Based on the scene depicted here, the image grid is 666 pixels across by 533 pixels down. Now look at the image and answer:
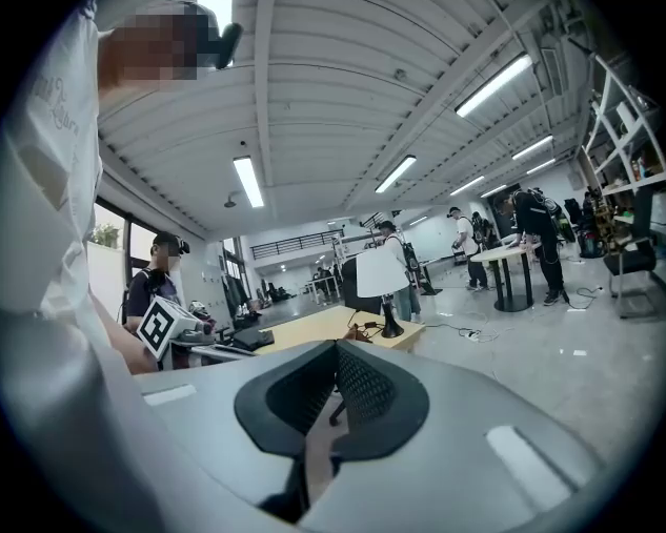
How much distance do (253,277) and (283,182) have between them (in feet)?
9.600

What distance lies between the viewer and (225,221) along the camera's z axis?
334.6cm

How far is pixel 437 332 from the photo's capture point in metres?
1.699

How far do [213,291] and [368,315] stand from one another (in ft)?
10.050

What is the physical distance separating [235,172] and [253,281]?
3151mm

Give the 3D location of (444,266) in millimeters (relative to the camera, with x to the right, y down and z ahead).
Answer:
(3748, 16, 4708)

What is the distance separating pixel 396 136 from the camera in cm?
194.0

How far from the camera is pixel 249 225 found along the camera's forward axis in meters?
3.742

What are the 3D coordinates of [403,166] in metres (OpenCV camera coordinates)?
(1.203, -1.715, 2.322)

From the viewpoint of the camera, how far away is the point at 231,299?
12.261ft

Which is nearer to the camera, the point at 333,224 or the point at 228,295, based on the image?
the point at 228,295

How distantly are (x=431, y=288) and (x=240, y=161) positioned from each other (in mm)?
4151

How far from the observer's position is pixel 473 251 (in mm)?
2194

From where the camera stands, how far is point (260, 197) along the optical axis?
7.523 ft

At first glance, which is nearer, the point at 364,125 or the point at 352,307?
the point at 352,307

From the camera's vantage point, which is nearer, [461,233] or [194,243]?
[461,233]

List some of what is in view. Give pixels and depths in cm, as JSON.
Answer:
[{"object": "lamp", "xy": [381, 275], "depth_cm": 55.6}]

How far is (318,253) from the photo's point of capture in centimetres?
451.7
